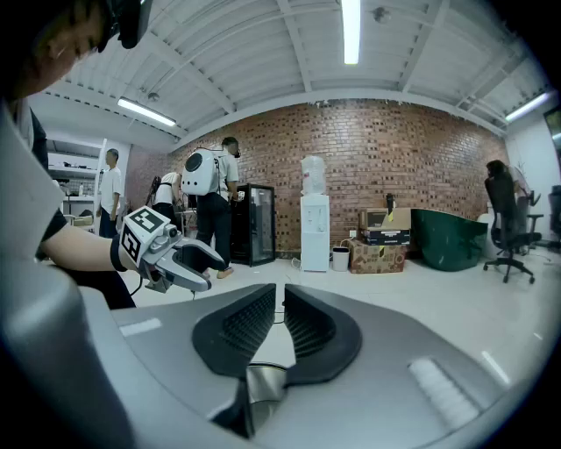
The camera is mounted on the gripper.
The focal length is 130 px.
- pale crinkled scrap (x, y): no pale crinkled scrap in view
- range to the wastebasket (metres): 1.38
